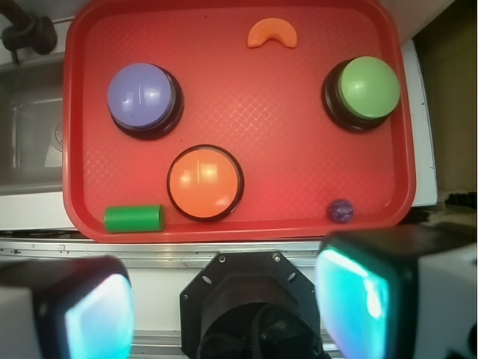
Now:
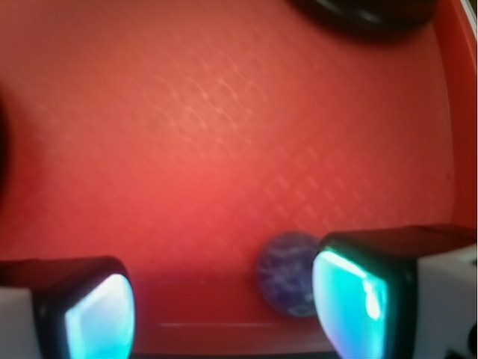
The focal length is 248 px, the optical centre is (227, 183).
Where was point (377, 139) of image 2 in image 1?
[365, 166]
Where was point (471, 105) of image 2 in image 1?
[402, 150]
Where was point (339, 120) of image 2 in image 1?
[351, 161]
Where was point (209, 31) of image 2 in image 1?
[305, 134]
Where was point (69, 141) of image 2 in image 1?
[264, 175]
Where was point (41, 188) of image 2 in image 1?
[256, 191]
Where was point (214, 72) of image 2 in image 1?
[308, 148]
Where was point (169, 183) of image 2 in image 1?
[297, 186]
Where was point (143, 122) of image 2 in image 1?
[287, 167]
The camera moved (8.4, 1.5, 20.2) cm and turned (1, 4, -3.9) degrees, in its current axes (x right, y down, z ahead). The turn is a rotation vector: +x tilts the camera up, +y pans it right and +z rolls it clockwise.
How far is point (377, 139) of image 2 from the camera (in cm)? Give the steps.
Same point in image 1: (365, 166)
Lens distortion: too large to triangulate
Depth: about 10.1 cm
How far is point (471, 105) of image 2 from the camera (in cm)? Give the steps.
Same point in image 1: (402, 150)
Lens distortion: too large to triangulate
Depth: about 9.6 cm
